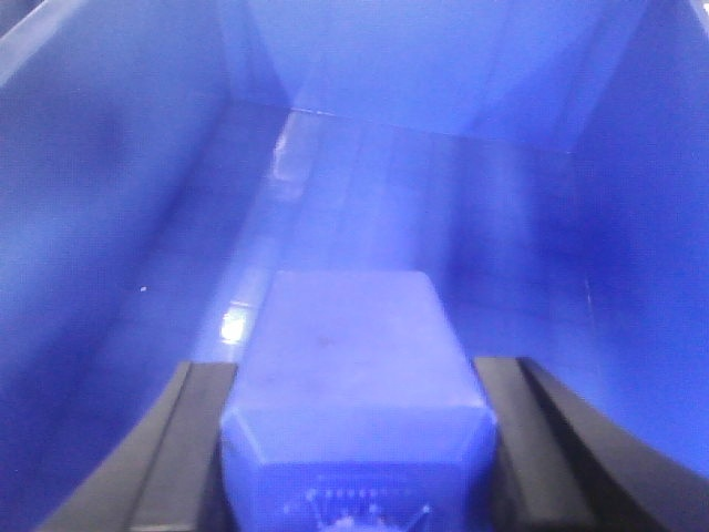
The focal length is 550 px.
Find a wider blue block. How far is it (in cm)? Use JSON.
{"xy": [358, 423], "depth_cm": 7.9}
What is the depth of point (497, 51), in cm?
43.6
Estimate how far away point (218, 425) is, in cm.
8.6
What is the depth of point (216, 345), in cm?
34.5
